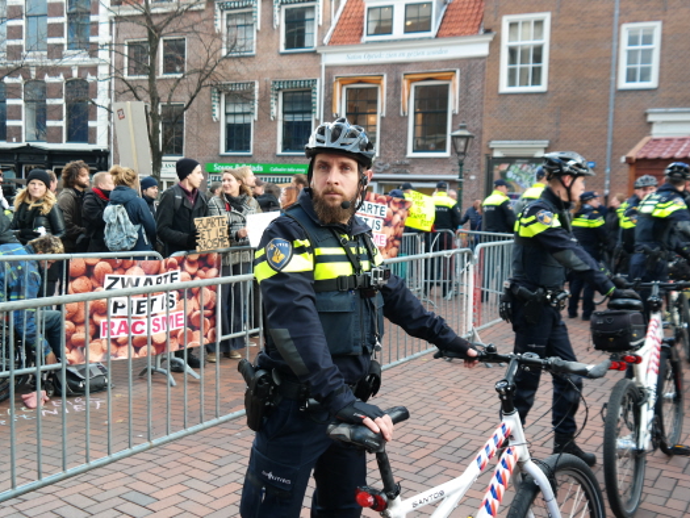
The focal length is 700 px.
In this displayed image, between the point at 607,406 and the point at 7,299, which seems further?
the point at 7,299

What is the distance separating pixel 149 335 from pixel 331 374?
9.61 feet

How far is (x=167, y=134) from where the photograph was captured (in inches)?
999

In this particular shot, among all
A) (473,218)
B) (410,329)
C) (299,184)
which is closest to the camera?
(410,329)

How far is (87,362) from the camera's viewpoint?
439 centimetres

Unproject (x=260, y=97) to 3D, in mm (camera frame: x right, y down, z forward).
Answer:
(-3038, -5818, 25174)

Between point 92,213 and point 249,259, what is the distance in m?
1.96

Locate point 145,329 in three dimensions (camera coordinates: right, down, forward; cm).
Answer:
(-139, 49, 487)

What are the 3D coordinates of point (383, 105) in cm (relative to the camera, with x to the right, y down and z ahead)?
(127, -509, 2311)

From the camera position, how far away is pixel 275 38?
24934mm

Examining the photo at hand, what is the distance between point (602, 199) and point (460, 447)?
15.6 meters

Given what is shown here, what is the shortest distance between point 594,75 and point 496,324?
12401 mm

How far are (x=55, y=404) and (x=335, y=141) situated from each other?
14.2 feet

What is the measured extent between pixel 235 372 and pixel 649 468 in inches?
149

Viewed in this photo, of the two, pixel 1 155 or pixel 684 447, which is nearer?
pixel 684 447

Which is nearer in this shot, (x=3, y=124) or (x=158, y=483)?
(x=158, y=483)

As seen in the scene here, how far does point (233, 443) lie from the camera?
5.14 m

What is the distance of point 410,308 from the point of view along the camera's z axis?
2943 millimetres

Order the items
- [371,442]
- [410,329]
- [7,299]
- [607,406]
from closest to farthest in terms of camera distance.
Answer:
[371,442], [410,329], [607,406], [7,299]

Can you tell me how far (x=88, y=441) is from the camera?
14.5 ft

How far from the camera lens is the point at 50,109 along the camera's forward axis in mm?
28392

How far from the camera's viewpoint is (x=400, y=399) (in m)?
6.41

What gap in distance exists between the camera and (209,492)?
4.29 metres
